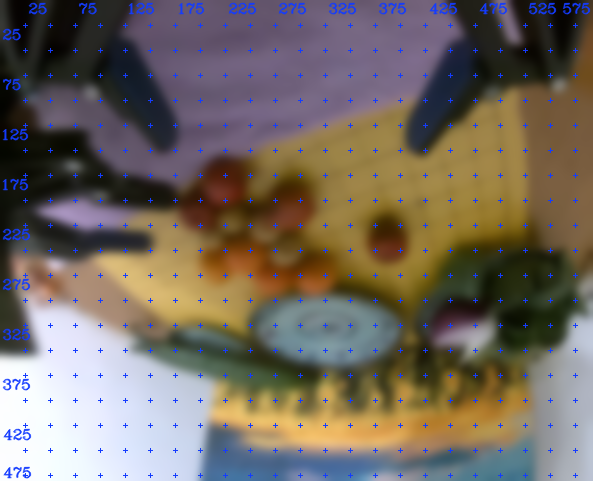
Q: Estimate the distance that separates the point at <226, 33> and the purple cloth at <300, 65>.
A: The distance from the point at <226, 33> to the purple cloth at <300, 65> is 45 mm.
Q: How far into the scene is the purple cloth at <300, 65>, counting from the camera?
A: The purple cloth at <300, 65> lies at roughly 126 mm from the camera.
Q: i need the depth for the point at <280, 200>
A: In this image, the depth of the point at <280, 200> is roughly 170 mm.
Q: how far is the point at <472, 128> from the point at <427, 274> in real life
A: As the crow flies, the point at <427, 274> to the point at <472, 128> is 139 mm.
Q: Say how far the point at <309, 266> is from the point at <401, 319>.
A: The point at <309, 266> and the point at <401, 319> are 121 mm apart.
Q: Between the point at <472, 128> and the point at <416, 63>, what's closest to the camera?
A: From the camera's viewpoint, the closer of the point at <472, 128> and the point at <416, 63> is the point at <416, 63>.
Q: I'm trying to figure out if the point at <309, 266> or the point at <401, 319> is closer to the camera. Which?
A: Between the point at <309, 266> and the point at <401, 319>, the one more in the foreground is the point at <309, 266>.
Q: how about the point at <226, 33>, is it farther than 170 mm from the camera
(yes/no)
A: No.
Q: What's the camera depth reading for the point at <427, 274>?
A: In camera coordinates, the point at <427, 274> has a depth of 231 mm.
